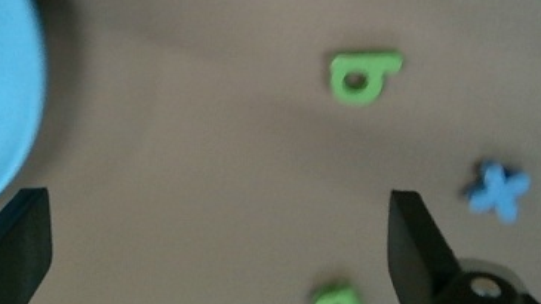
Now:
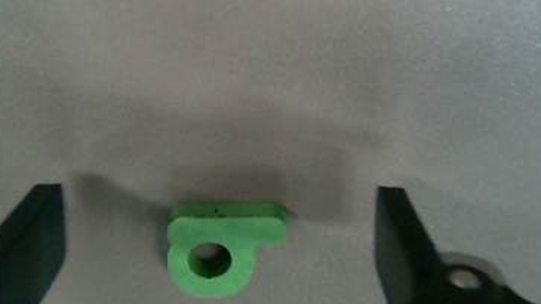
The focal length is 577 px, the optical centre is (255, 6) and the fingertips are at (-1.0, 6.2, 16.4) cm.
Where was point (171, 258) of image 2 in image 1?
[332, 80]
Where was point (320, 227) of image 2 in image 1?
[423, 64]
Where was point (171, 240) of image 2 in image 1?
[332, 71]
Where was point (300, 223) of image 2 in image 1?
[411, 61]
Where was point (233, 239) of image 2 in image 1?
[369, 70]
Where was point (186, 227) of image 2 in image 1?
[340, 63]
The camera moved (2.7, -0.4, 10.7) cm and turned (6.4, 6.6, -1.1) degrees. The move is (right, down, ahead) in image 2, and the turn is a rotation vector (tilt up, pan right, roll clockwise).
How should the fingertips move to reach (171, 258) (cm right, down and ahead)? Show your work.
In image 1: (332, 80)
Lens distortion: small
With the camera's turn undone = (332, 80) rotated by (-6.4, -6.6, 1.1) degrees = (264, 147)
Shift in y = 147 - 258 = -111 px
Pixels from centre = 147 - 6 = 141 px
Depth = (focal length × move down - pixels from centre × move ahead) / shift = (577 × (-0.4) - 141 × 10.7) / (-111) = (-230.8 - 1508.7) / (-111) = -1739.5 / (-111) = 15.7 cm
Right of the camera = (x - centre x) × depth / focal length = (171 - 255) × 15.7 / 577 = -2.3 cm
Down from the camera = (y - centre y) × depth / focal length = (258 - 6) × 15.7 / 577 = 6.9 cm
Offset = (right, down, depth) - fingertips = (-2.3, 6.9, 15.7) - (-1.0, 6.2, 16.4) = (-1.3, 0.7, -0.7) cm
Between the fingers? yes
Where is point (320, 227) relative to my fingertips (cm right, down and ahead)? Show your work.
In image 1: (423, 64)
Lens distortion: small
With the camera's turn undone = (423, 64) rotated by (-6.4, -6.6, 1.1) degrees = (353, 130)
Shift in y = 130 - 227 = -97 px
Pixels from centre = 130 - 6 = 124 px
Depth = (focal length × move down - pixels from centre × move ahead) / shift = (577 × (-0.4) - 124 × 10.7) / (-97) = (-230.8 - 1326.8) / (-97) = -1557.6 / (-97) = 16.1 cm
Right of the camera = (x - centre x) × depth / focal length = (320 - 255) × 16.1 / 577 = 1.8 cm
Down from the camera = (y - centre y) × depth / focal length = (227 - 6) × 16.1 / 577 = 6.2 cm
Offset = (right, down, depth) - fingertips = (1.8, 6.2, 16.1) - (-1.0, 6.2, 16.4) = (2.8, 0.0, -0.3) cm
Between the fingers? maybe
